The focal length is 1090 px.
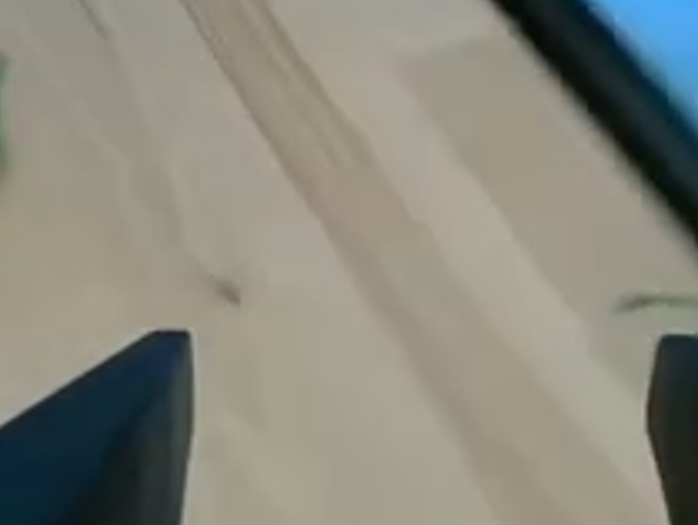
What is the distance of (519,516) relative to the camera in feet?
0.782

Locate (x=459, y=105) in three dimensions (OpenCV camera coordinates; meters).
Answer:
(0.031, -0.045, 0.306)

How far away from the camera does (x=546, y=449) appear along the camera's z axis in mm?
249

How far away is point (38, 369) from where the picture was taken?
0.234 m

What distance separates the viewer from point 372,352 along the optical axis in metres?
0.253

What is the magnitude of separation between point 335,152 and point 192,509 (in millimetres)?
105

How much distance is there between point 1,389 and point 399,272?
3.83 inches

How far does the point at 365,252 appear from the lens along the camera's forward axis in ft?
0.884

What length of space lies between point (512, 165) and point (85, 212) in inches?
4.54

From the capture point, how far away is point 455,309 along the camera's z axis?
0.870 feet

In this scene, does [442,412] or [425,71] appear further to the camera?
[425,71]

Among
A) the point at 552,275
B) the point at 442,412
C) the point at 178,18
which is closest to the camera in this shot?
the point at 442,412

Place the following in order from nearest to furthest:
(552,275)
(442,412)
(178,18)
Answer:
(442,412), (552,275), (178,18)

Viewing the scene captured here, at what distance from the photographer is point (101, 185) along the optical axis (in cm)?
26.4

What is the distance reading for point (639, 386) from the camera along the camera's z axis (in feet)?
0.865

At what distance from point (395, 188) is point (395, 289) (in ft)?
0.103

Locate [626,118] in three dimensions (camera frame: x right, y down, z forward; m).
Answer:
(0.080, -0.042, 0.313)

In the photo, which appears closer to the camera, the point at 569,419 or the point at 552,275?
the point at 569,419

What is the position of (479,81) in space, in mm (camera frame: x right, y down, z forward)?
(38, -53, 313)

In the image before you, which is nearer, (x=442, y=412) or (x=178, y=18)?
(x=442, y=412)

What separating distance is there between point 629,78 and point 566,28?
0.98 inches

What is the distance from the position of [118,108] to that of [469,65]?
4.08 inches

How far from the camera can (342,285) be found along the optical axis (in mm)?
262
